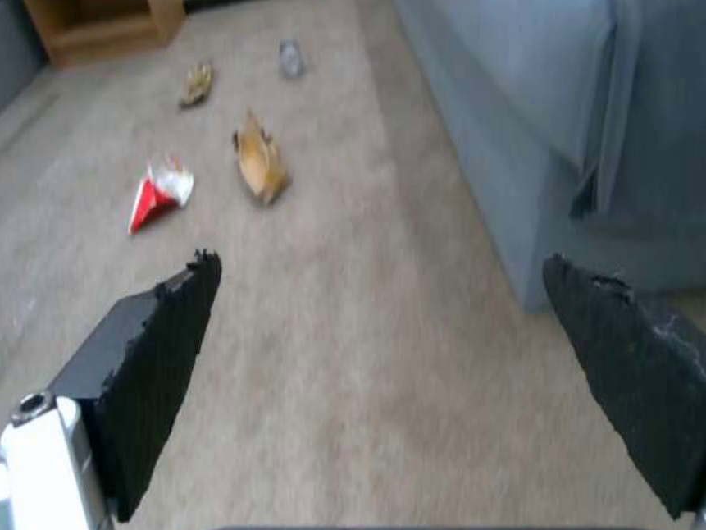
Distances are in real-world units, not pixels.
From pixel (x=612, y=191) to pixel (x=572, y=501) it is 21.4 centimetres.
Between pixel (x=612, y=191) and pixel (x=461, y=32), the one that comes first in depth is pixel (x=612, y=191).
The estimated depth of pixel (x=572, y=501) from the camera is 36.9 centimetres.
